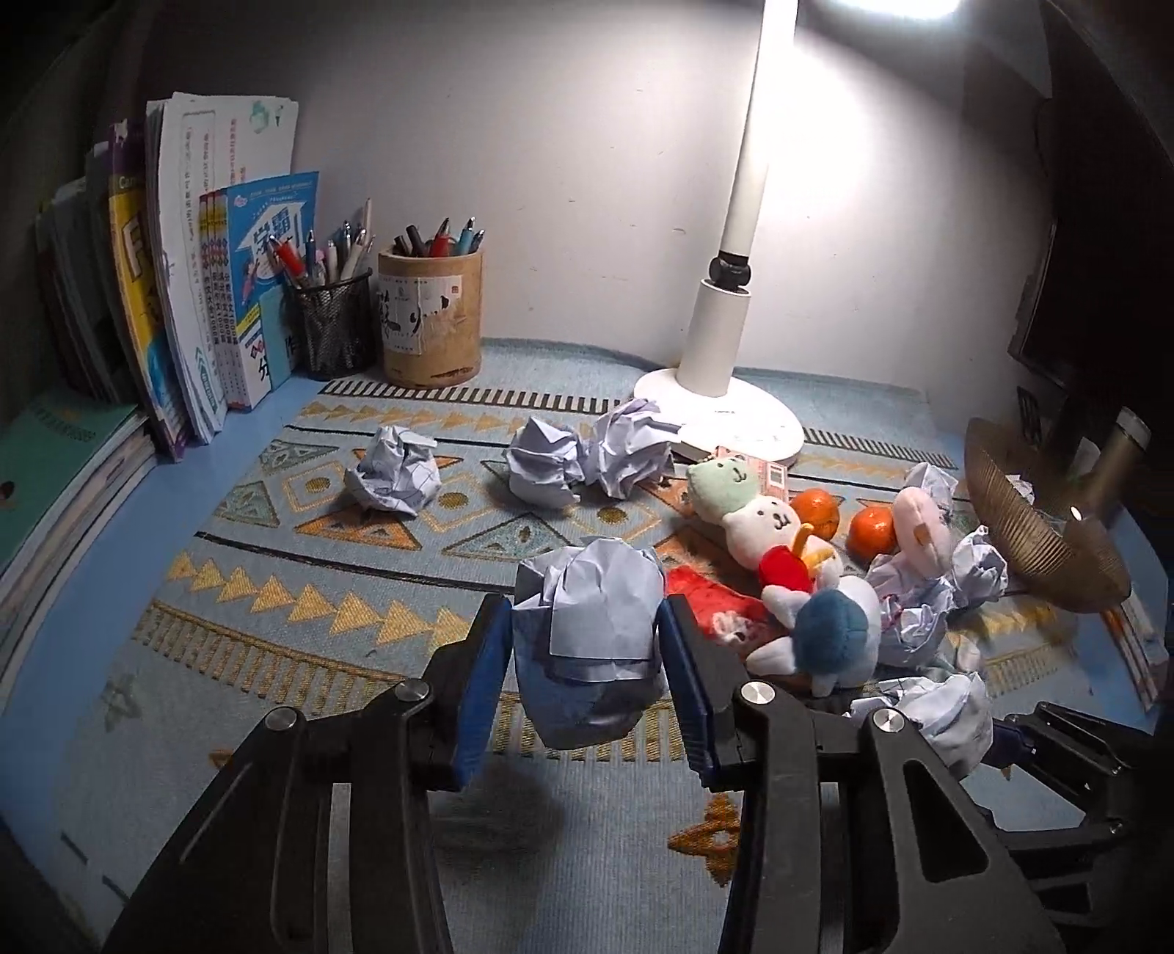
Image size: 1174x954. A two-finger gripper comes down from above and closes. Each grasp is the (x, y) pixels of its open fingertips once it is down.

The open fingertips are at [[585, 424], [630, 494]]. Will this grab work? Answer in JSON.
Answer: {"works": true}

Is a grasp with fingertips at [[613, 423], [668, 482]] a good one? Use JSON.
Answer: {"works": true}

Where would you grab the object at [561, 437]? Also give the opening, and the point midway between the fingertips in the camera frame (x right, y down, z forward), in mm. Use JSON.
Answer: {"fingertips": [[584, 426], [604, 501]], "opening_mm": 79, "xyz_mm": [7, -19, 282]}

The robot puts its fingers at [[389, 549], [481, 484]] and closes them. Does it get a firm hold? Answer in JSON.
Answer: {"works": false, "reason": "misses"}

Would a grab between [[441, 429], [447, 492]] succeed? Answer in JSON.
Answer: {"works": false, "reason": "slips"}

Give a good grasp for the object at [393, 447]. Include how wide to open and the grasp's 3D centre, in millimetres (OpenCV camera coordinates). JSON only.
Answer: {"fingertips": [[354, 514], [445, 459]], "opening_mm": 74, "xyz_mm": [-112, -3, 265]}

